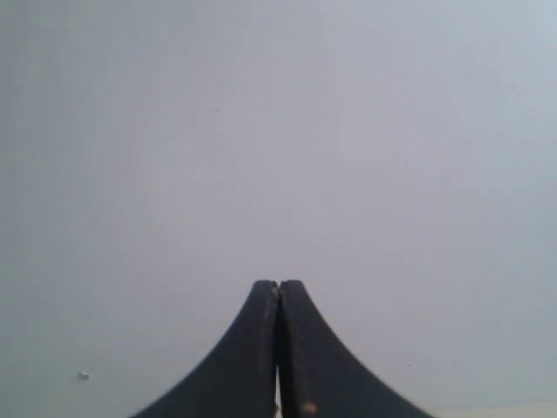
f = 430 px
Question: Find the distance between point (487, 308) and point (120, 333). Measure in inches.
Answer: 22.7 in.

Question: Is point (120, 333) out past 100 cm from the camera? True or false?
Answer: False.

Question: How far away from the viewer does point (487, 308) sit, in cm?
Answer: 63.4 cm.

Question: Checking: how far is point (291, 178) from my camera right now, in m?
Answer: 0.645 m.

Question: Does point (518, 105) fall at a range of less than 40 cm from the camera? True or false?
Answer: False.

